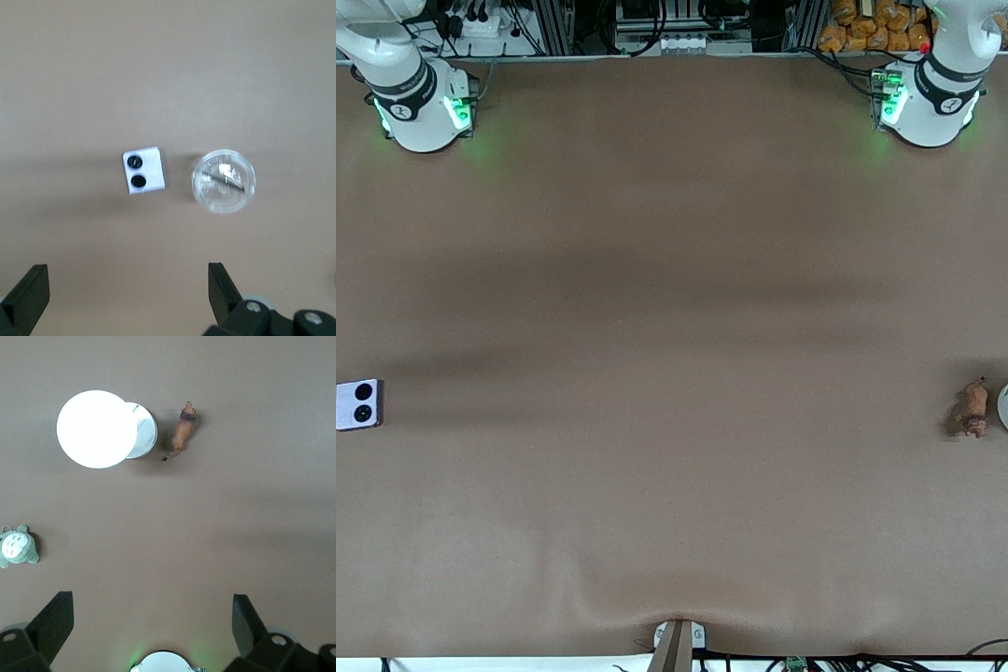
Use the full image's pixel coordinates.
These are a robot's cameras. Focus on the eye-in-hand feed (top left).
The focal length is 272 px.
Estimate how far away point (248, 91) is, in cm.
53.5
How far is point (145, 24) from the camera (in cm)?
52.7
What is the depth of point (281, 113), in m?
0.538
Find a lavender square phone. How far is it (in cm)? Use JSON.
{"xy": [145, 170], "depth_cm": 56.3}
